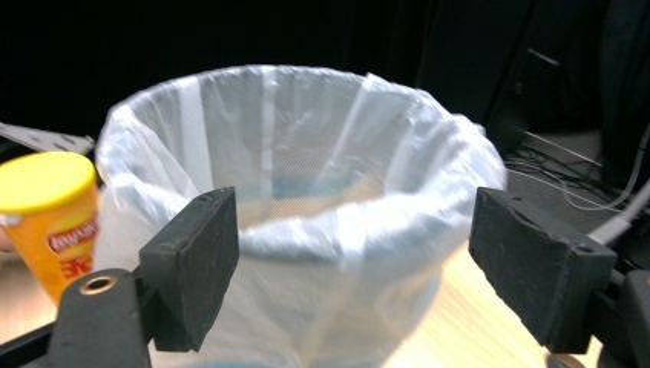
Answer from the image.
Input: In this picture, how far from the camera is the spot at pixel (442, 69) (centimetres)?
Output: 158.3 cm
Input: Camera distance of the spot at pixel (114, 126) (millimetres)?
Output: 194 mm
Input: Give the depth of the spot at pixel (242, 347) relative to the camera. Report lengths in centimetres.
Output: 19.1 cm
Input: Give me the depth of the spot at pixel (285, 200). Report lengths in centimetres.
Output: 37.3 cm
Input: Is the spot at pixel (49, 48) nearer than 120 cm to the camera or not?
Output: Yep
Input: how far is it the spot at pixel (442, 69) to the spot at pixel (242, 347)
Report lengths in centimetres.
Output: 164.8 cm
